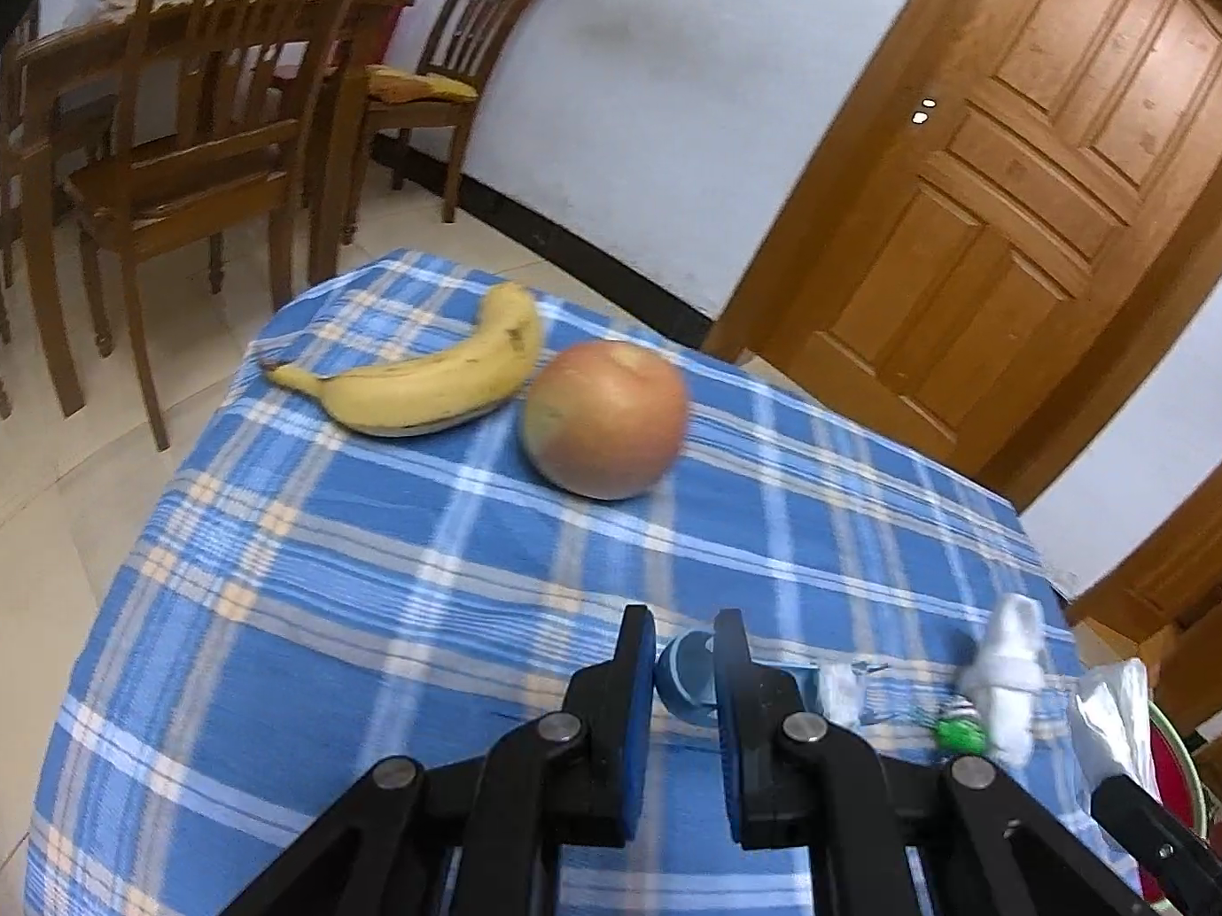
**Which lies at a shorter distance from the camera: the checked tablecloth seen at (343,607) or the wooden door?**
the checked tablecloth

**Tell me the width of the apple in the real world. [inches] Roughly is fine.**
approx. 3 in

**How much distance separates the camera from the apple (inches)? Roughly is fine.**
approx. 8 in

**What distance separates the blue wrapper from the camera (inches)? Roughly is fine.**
approx. 5 in

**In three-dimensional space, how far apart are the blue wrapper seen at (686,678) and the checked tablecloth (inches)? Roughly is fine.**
approx. 5 in

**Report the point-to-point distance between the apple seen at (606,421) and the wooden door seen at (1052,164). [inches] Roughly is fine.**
approx. 60 in

